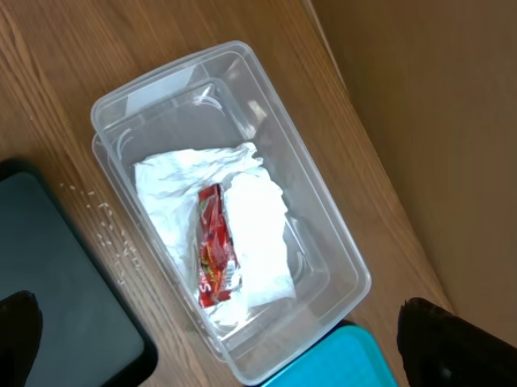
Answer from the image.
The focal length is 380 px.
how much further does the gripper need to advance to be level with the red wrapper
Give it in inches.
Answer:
10.3 in more.
